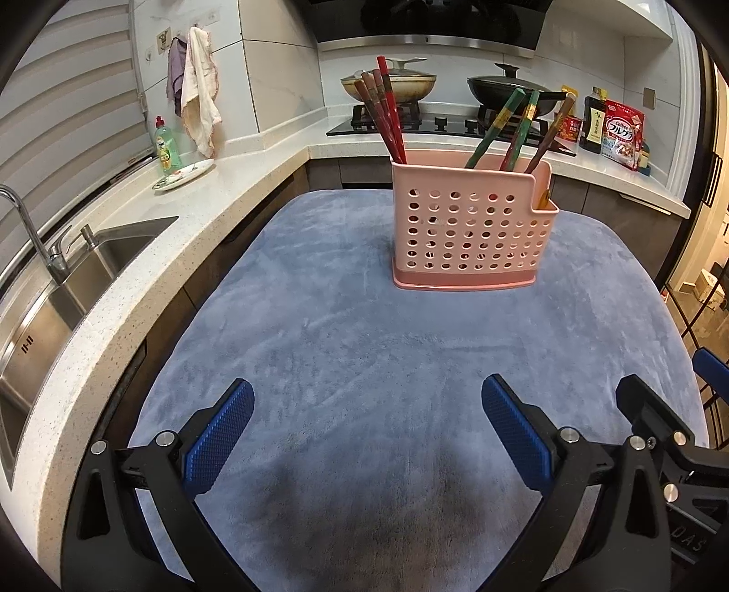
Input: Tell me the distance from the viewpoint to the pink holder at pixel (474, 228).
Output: around 26.0 centimetres
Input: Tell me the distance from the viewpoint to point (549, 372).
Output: around 22.6 centimetres
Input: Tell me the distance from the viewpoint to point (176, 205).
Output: around 47.3 centimetres
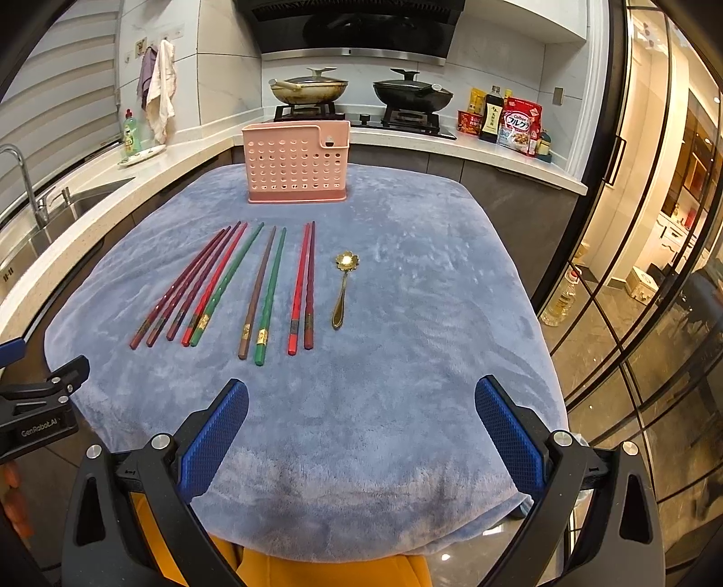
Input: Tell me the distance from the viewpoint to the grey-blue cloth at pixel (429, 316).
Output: around 30.3 centimetres
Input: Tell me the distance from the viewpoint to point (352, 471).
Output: around 18.2 centimetres
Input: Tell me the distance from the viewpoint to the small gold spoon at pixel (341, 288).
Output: around 32.5 centimetres
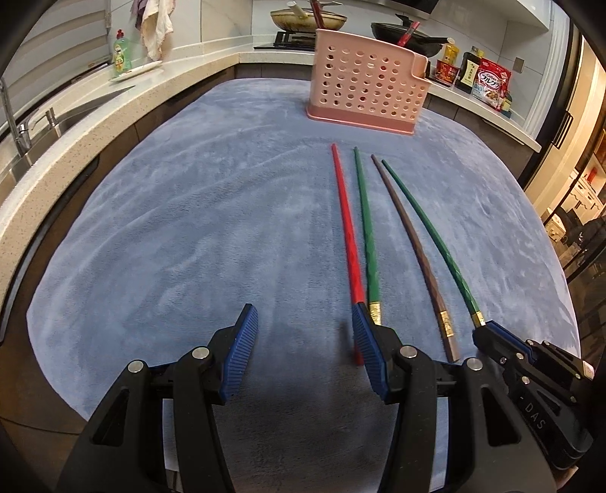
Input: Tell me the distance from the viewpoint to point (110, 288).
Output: around 13.2 centimetres
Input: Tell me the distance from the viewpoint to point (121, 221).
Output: around 16.8 centimetres
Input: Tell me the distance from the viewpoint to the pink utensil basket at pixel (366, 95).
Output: around 28.2 centimetres
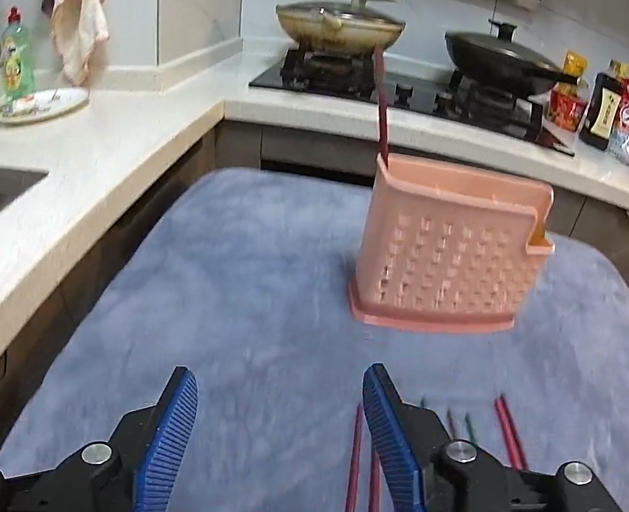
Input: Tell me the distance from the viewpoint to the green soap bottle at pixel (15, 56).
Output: around 65.4 centimetres
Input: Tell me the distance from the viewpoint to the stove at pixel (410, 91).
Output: around 82.8 centimetres
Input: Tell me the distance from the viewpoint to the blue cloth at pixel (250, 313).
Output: around 37.6 centimetres
